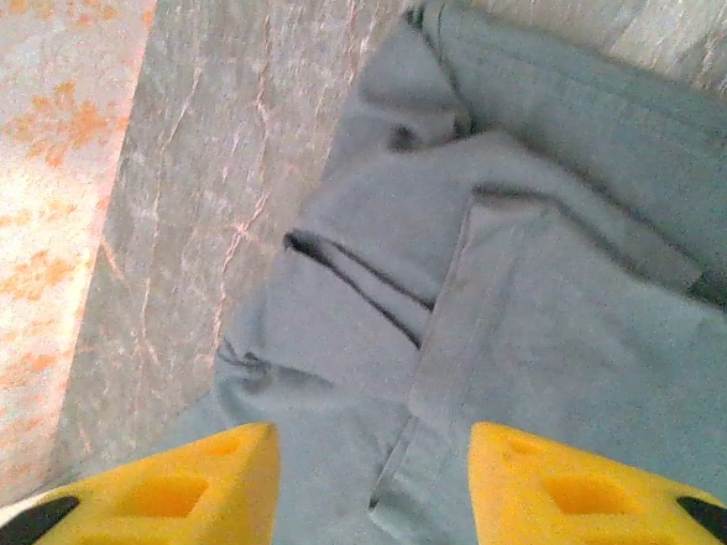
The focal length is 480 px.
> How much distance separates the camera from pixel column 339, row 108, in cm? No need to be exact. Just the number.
20
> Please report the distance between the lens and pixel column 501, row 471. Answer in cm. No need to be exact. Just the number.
7
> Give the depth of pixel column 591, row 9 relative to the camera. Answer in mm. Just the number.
141
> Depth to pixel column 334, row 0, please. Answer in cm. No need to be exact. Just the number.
19
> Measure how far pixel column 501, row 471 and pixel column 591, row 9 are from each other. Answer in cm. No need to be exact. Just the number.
14
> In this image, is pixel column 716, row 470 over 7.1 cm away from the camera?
yes
